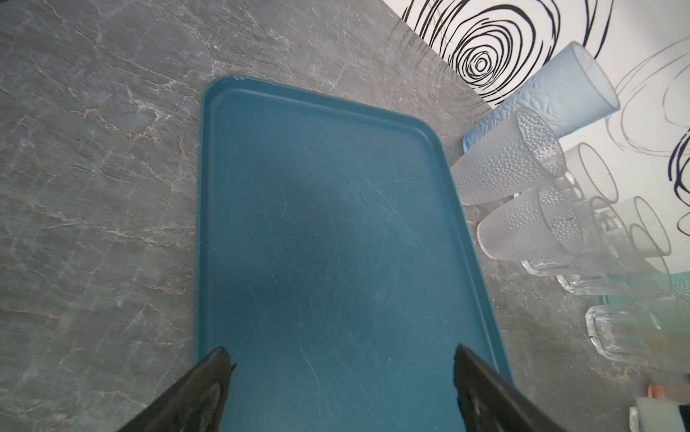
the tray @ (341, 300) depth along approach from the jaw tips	91 mm
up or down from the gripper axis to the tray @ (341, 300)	down
